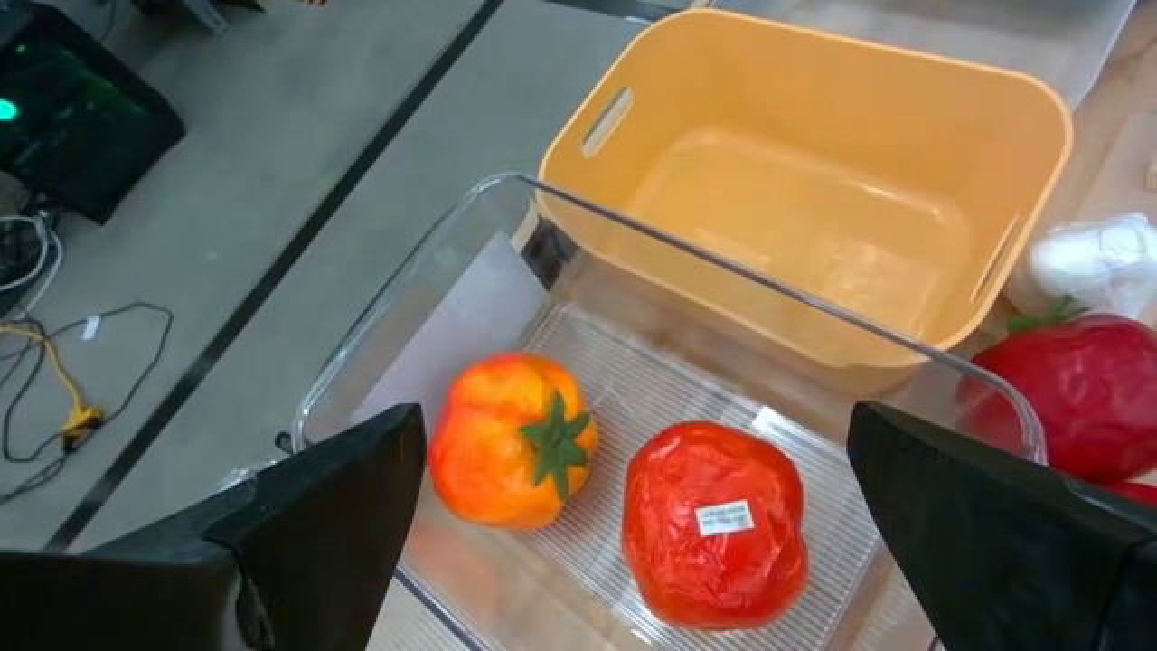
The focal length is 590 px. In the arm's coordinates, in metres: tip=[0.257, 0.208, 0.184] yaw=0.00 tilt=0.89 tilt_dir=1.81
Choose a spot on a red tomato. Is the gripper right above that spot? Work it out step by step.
Red tomato: pixel (714, 521)
Spot straight below the gripper: (706, 540)
Gap right in the picture ~ 0.004 m
Gap up in the picture ~ 0.006 m
Picture right, in the arm's axes = (cos(yaw), sin(yaw)) = (cos(0.00), sin(0.00)) = (1.000, 0.000)
Picture up, in the arm's axes = (-sin(yaw), cos(yaw)) = (0.000, 1.000)
Move = gap right * picture right + gap up * picture up = 0.004 * (1.000, 0.000) + 0.006 * (0.000, 1.000) = (0.004, 0.006) m
New position = tip + move = (0.257, 0.208) + (0.004, 0.006) = (0.261, 0.214) m
Distance to move = sqrt(0.004**2 + 0.006**2) = 0.007 m
Lined up (within 0.02 m)? 0.007 < 0.02, so yes
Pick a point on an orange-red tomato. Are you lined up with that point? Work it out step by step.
Orange-red tomato: pixel (512, 440)
Spot straight below the gripper: (706, 540)
Gap right in the picture ~ -0.076 m
Gap up in the picture ~ 0.043 m
Picture right, in the arm's axes = (cos(yaw), sin(yaw)) = (cos(0.00), sin(0.00)) = (1.000, 0.000)
Picture up, in the arm's axes = (-sin(yaw), cos(yaw)) = (0.000, 1.000)
Move = gap right * picture right + gap up * picture up = -0.076 * (1.000, 0.000) + 0.043 * (0.000, 1.000) = (-0.076, 0.043) m
New position = tip + move = (0.257, 0.208) + (-0.076, 0.043) = (0.181, 0.251) m
Distance to move = sqrt((-0.076)**2 + 0.043**2) = 0.087 m
Lined up (within 0.02 m)? 0.087 >= 0.02, so no
